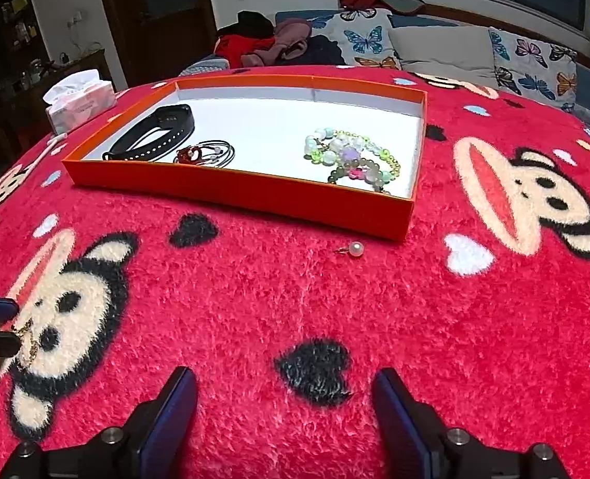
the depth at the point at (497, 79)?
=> 133.9 cm
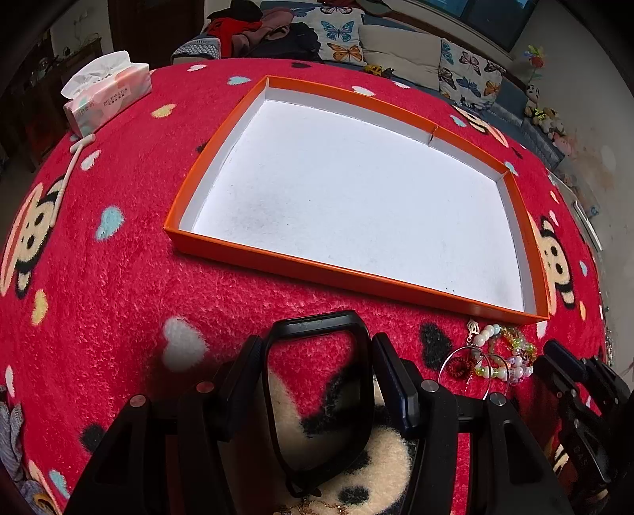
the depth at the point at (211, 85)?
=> 22.1 cm
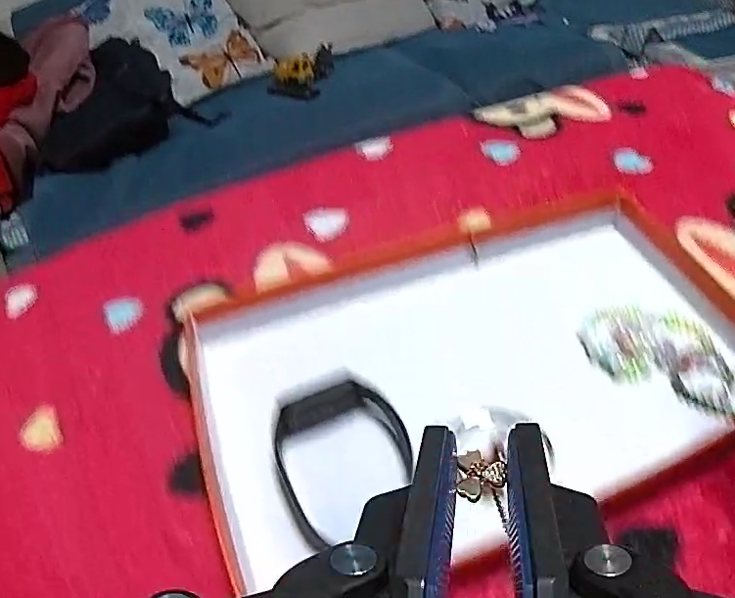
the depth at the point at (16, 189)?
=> 121.5 cm
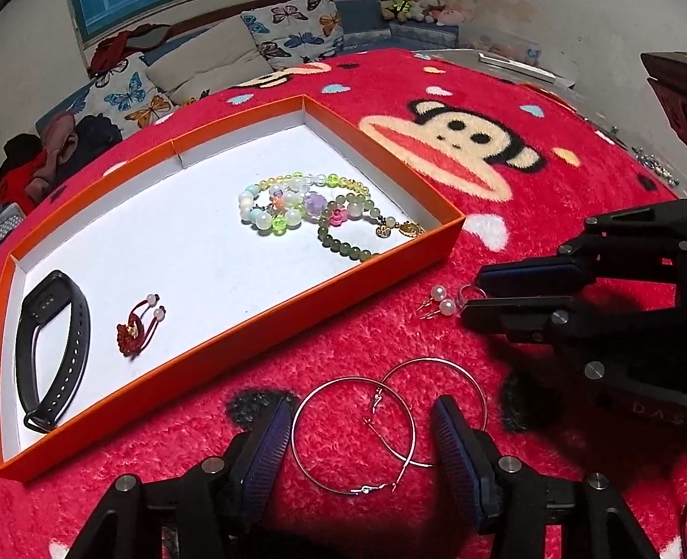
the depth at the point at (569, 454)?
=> 9.7 cm
